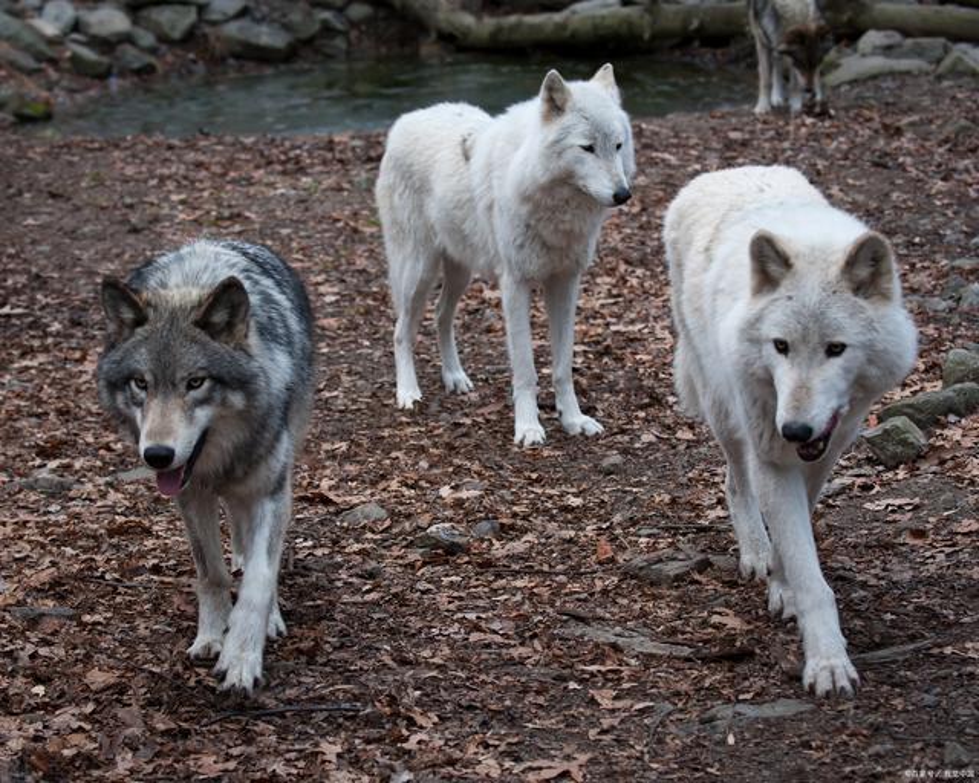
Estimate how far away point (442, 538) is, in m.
5.63
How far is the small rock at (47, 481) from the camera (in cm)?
654.3
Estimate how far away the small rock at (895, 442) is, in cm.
602.0
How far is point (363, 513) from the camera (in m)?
6.07
